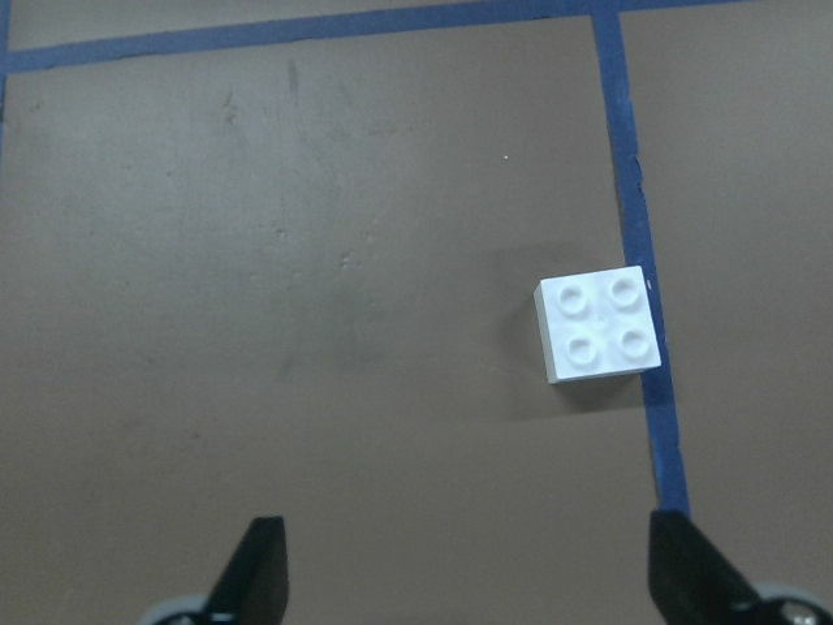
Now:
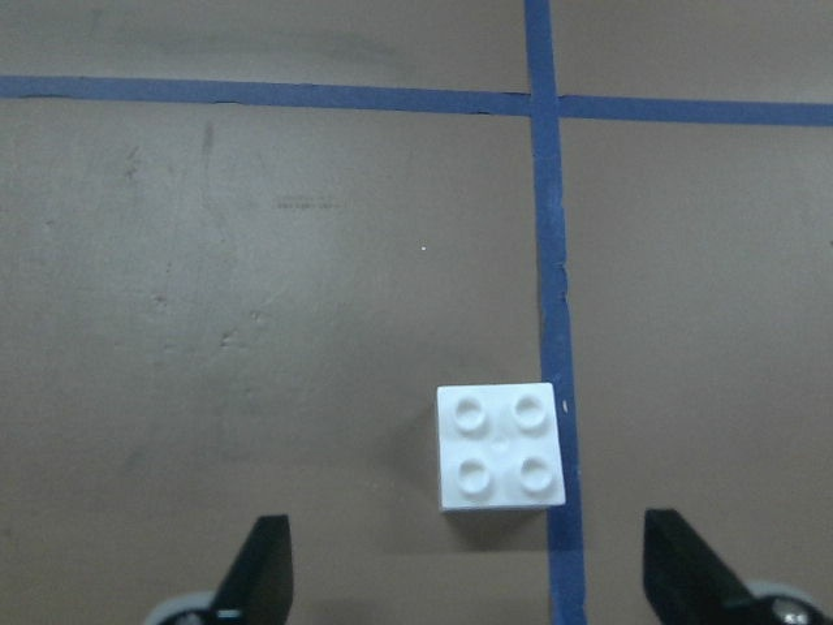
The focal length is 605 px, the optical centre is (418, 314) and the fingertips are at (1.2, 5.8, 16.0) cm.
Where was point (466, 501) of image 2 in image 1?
[577, 371]
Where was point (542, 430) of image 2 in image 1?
[636, 307]
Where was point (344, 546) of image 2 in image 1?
[472, 418]
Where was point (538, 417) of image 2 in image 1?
[632, 296]
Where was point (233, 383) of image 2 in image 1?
[357, 296]
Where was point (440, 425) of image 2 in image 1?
[547, 311]
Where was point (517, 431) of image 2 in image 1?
[614, 310]
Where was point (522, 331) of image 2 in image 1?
[605, 222]
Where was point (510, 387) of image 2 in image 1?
[605, 273]
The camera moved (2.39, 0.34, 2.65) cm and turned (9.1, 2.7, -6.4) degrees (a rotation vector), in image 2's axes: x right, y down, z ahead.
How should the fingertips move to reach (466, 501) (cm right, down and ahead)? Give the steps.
Same point in image 1: (577, 371)
Lens distortion: small
Corrected for the turn = (577, 371) rotated by (-9.1, -2.7, 6.4) degrees = (538, 485)
Parallax in x = 538 − 466 = 72 px
Pixels from centre = 538 − 418 = 120 px
Depth = (focal length × move right − pixels from centre × move ahead) ÷ parallax = (605 × 2.39 − 120 × 2.65) ÷ 72 = (1445.95 − 318) ÷ 72 = 1127.95 ÷ 72 = 15.7 cm
Right of the camera = (x − centre x) × depth ÷ focal length = (466 − 418) × 15.7 ÷ 605 = 1.2 cm
Down from the camera = (y − centre y) × depth ÷ focal length = (501 − 314) × 15.7 ÷ 605 = 4.9 cm
From the fingertips = (right, down, depth) − fingertips = (1.2, 4.9, 15.7) − (1.2, 5.8, 16.0) = (0.0, -0.9, -0.3) cm
If I closed now, would that point be between the fingertips? yes
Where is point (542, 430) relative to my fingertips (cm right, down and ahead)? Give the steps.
Same point in image 1: (636, 307)
Lens distortion: small
Corrected for the turn = (636, 307) rotated by (-9.1, -2.7, 6.4) degrees = (601, 426)
Parallax in x = 601 − 542 = 59 px
Pixels from centre = 601 − 418 = 183 px
Depth = (focal length × move right − pixels from centre × move ahead) ÷ parallax = (605 × 2.39 − 183 × 2.65) ÷ 59 = (1445.95 − 484.95) ÷ 59 = 961 ÷ 59 = 16.3 cm
Right of the camera = (x − centre x) × depth ÷ focal length = (542 − 418) × 16.3 ÷ 605 = 3.3 cm
Down from the camera = (y − centre y) × depth ÷ focal length = (430 − 314) × 16.3 ÷ 605 = 3.1 cm
From the fingertips = (right, down, depth) − fingertips = (3.3, 3.1, 16.3) − (1.2, 5.8, 16.0) = (2.1, -2.7, 0.3) cm
If I closed now, would that point be between the fingertips? no
